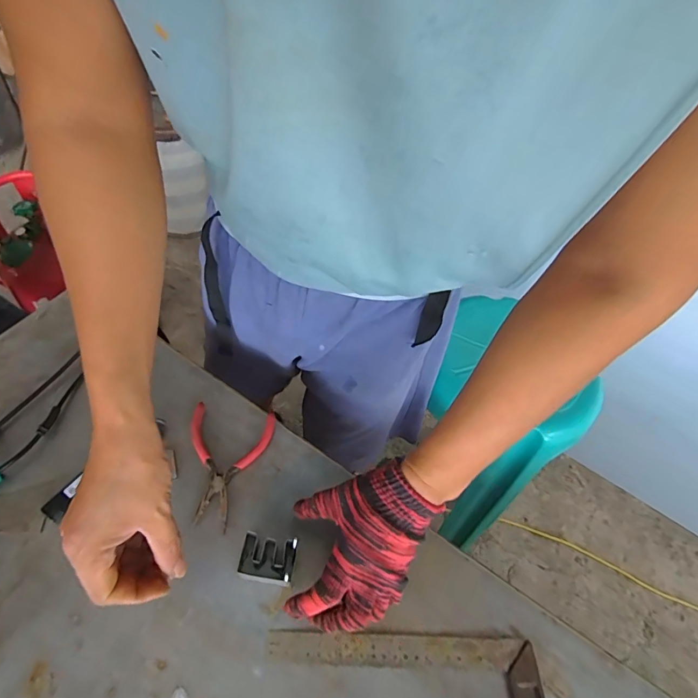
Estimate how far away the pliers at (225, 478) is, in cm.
49.4
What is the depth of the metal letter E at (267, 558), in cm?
43.0
